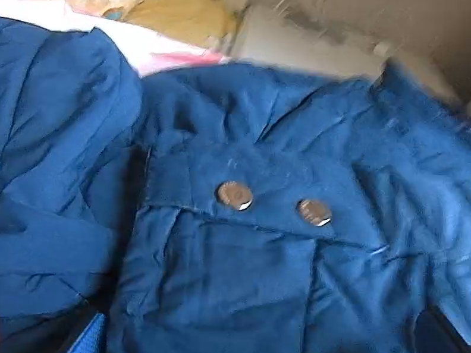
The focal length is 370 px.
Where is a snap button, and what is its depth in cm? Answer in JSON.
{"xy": [231, 193], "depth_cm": 13.1}
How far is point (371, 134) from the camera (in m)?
0.210
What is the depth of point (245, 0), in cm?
79.4
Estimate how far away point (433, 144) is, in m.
0.226
